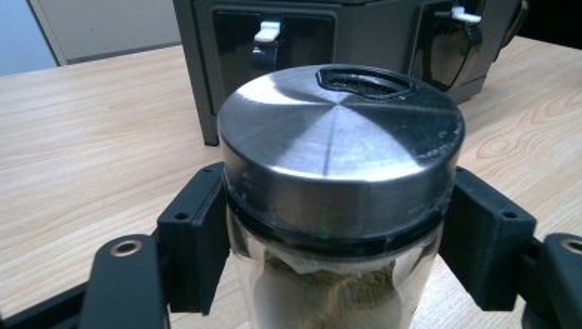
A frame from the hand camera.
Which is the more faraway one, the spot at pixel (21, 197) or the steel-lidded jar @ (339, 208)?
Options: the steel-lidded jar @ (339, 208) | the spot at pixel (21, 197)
the spot at pixel (21, 197)
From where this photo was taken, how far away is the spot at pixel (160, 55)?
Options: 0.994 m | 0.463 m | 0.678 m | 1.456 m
0.463 m
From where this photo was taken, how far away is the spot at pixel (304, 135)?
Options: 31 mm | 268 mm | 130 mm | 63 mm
63 mm
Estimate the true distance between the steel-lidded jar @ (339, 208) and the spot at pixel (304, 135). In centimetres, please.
1.7 cm.
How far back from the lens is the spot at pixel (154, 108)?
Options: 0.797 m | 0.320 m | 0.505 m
0.320 m
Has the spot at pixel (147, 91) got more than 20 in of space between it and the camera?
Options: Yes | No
No
